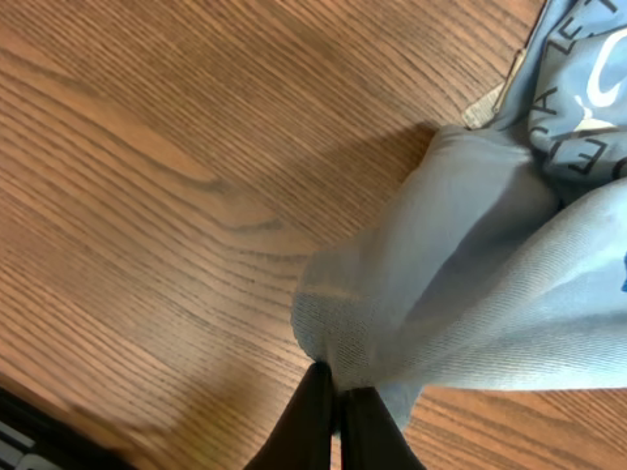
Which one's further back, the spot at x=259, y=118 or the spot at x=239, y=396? spot at x=239, y=396
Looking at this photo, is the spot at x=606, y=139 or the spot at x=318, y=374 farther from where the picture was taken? spot at x=606, y=139
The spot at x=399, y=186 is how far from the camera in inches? 8.8
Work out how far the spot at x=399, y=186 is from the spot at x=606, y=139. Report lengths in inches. 4.0
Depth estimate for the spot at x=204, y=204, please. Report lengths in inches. 9.4
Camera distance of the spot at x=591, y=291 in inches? 8.0
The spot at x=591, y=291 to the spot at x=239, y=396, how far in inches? 8.2
